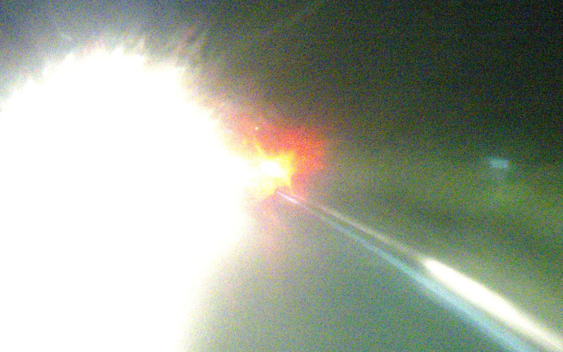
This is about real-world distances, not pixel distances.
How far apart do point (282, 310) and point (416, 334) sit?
1852mm

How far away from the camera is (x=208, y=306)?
37.4 feet

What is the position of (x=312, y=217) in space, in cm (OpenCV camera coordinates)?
(57, 75, 2316)

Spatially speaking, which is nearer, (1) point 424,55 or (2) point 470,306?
(2) point 470,306

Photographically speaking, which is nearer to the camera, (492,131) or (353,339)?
(353,339)

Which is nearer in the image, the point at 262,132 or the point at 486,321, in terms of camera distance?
the point at 486,321

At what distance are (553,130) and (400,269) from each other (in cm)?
1633

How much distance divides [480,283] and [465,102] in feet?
73.3

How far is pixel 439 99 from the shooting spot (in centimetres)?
4049

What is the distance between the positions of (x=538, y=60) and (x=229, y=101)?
13358mm

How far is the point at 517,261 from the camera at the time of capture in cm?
1291

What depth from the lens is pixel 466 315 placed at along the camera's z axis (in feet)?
37.2

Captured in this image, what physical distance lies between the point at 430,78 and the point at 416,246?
2572 cm

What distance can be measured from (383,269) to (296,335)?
5.18m

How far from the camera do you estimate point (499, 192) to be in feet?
73.0

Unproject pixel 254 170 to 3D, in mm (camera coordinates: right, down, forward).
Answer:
(-500, -93, 23204)

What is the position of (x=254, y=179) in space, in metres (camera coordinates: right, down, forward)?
(-0.49, 0.07, 23.20)

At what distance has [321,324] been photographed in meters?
10.5

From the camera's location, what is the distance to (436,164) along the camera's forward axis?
3280 centimetres

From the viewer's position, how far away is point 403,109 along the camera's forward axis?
4653 centimetres

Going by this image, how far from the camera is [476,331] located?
405 inches

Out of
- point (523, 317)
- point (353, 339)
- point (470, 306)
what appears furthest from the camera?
point (470, 306)

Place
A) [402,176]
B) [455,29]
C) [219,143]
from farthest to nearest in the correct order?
[455,29] > [402,176] > [219,143]
